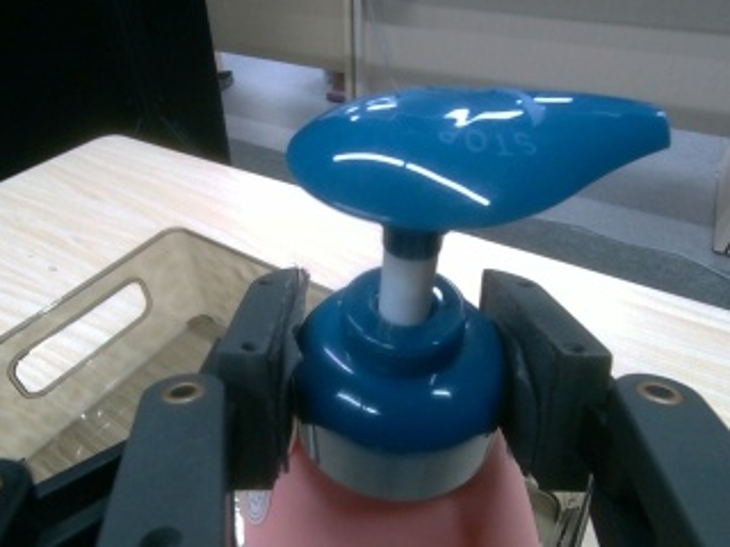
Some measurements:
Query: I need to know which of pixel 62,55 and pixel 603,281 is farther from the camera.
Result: Pixel 62,55, I'd say.
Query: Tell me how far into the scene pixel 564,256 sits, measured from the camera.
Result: Roughly 151.8 centimeters from the viewpoint.
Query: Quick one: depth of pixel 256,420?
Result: Roughly 6.7 centimeters.
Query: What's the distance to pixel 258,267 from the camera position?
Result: The camera is 28.0 centimeters from pixel 258,267.
